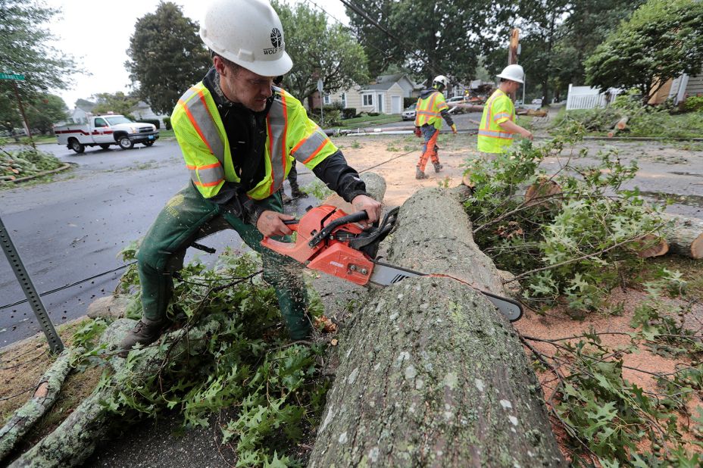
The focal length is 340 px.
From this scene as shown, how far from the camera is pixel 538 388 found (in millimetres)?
1282

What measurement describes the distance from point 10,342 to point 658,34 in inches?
734

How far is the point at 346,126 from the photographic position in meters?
24.6

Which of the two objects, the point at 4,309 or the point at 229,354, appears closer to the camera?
the point at 229,354

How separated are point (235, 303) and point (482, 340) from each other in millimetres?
1692

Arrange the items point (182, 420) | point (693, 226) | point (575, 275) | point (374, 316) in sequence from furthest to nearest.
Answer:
1. point (693, 226)
2. point (575, 275)
3. point (182, 420)
4. point (374, 316)

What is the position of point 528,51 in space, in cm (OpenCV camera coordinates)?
(1952, -2011, 3775)

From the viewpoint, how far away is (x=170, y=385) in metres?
2.03

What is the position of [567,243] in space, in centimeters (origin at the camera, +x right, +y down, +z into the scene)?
(145, 6, 229)

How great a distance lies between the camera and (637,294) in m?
2.81

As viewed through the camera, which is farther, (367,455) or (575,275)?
(575,275)

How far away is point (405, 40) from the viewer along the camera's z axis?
39.7 m

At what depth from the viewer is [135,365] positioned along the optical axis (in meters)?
1.89

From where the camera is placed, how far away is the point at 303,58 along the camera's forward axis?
2491 centimetres

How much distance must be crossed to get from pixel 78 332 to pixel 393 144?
11270mm

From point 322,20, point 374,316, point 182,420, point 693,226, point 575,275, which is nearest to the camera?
point 374,316

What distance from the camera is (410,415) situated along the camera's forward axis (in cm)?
107

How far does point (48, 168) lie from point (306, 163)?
44.7 ft

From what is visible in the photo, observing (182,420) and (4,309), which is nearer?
(182,420)

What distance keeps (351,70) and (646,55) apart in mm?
19111

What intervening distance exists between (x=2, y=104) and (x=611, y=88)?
2285cm

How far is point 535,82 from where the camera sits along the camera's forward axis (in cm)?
3972

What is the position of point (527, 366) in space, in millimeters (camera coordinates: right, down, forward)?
(691, 522, 1343)
